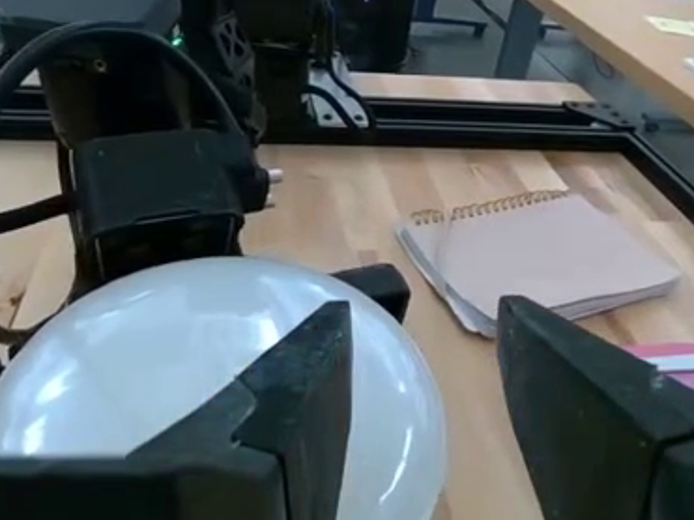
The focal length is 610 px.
Query: What's the depth to the spot at [661, 410]? Report lengths in centimeters.
Result: 6.5 centimeters.
Query: Estimate how far from the lens the spot at [466, 305] is. Report lengths in centimeters.
Result: 38.7 centimeters.
Query: distance from camera to the spot at [130, 167]? Report lengths in centimeters.
Result: 18.9 centimeters.
Query: Between the spot at [130, 167] and the spot at [466, 305], how far is it? Report lengths in centimeters.
Result: 25.2 centimeters.
